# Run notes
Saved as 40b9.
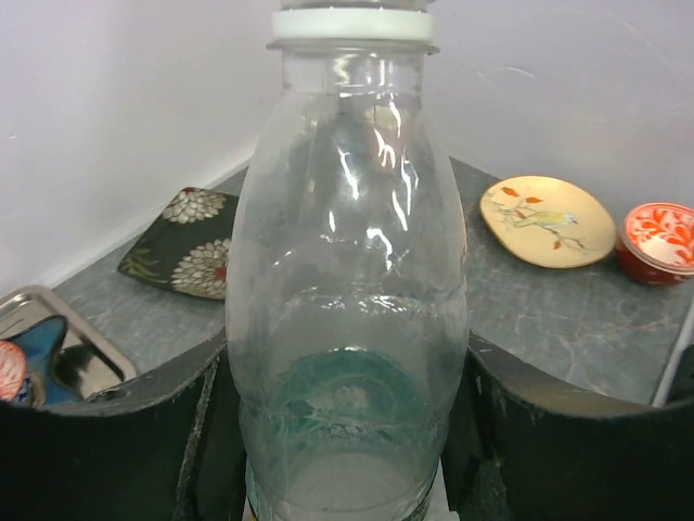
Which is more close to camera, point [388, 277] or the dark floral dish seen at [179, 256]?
point [388, 277]
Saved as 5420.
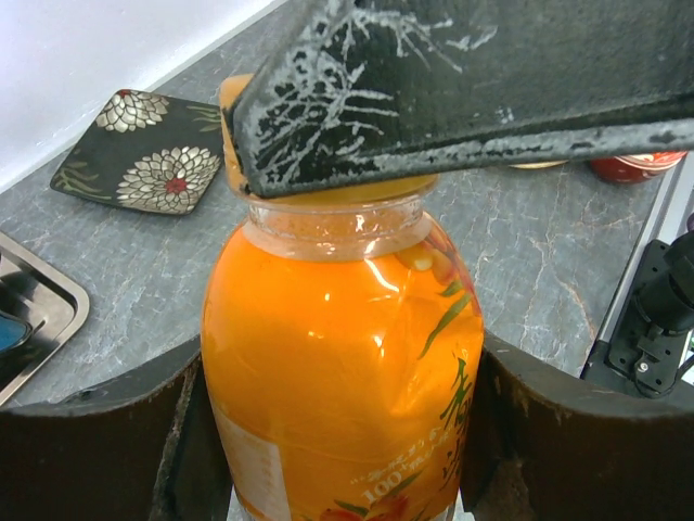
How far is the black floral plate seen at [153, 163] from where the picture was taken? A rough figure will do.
22 in
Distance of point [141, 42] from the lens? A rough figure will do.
25 in
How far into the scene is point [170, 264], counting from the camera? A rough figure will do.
20 in
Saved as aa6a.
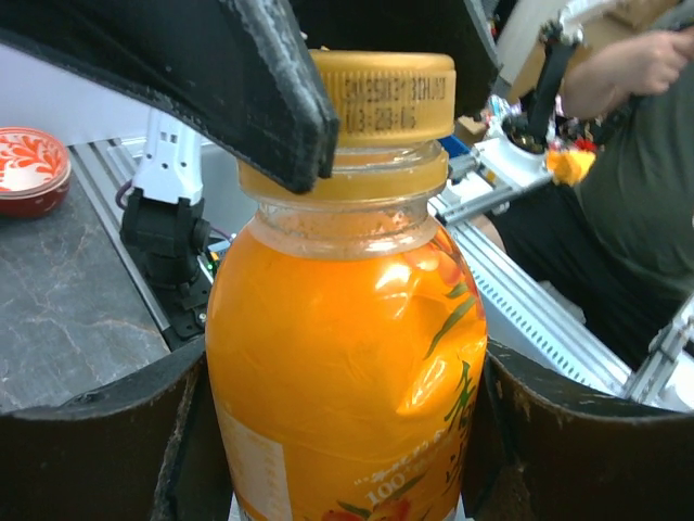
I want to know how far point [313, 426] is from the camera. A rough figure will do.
3 in
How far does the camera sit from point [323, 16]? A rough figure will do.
4 in
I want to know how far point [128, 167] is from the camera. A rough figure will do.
27 in
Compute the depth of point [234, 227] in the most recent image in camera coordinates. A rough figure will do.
26 in
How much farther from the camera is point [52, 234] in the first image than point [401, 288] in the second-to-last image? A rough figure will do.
20 in
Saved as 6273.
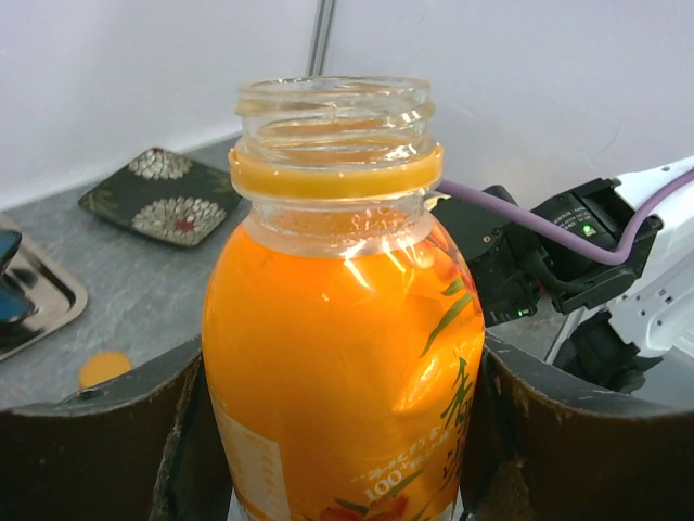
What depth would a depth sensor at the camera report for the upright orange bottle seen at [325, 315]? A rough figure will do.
3 in
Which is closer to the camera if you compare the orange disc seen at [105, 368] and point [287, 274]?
point [287, 274]
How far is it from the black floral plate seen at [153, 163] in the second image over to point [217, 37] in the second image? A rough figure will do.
12 in
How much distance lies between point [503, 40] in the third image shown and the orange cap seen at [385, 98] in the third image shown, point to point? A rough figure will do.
167 in
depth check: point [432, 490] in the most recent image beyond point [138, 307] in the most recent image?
no
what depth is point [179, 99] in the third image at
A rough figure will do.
3 in
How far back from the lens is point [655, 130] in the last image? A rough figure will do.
26 in
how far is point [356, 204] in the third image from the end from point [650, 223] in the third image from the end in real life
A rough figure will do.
25 in
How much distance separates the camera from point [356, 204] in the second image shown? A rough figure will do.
3 in
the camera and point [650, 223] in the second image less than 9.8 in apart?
no
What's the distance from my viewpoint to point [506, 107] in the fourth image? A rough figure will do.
30 in
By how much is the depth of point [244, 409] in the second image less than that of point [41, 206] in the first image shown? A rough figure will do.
20 in
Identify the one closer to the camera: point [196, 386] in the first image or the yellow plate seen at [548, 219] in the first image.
point [196, 386] in the first image
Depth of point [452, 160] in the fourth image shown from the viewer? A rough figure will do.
34 in
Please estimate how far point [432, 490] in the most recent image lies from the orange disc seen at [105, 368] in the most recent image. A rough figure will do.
14 in
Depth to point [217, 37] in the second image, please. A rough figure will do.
28 in
